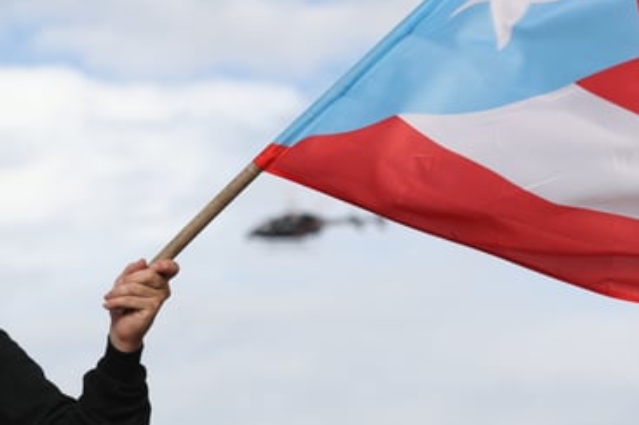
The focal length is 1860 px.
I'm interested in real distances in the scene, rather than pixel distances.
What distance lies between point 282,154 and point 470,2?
1355 millimetres

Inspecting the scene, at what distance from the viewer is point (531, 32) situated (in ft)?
30.4

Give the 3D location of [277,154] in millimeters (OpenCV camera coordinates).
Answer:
(-194, -272, 8666)

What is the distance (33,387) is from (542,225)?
122 inches

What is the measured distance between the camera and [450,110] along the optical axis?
9.10 metres

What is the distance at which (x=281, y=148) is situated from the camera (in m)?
8.67

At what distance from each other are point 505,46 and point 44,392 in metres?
3.42

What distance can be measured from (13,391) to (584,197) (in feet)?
11.0

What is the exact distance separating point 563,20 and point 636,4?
371 millimetres

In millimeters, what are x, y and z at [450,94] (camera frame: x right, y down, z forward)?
(643, -579, 9128)

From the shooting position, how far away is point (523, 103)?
9.16 metres

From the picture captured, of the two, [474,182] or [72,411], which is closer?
[72,411]

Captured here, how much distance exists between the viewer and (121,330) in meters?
6.52

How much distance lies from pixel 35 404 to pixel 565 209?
10.6 ft

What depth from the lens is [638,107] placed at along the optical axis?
29.7ft

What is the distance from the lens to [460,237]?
9.12 m

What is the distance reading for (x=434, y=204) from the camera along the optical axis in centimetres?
908

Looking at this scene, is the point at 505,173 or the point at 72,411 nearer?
the point at 72,411

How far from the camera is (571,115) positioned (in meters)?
9.12

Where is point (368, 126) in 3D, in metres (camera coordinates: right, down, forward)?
(0.24, -0.42, 9.00)

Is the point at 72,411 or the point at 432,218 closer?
the point at 72,411
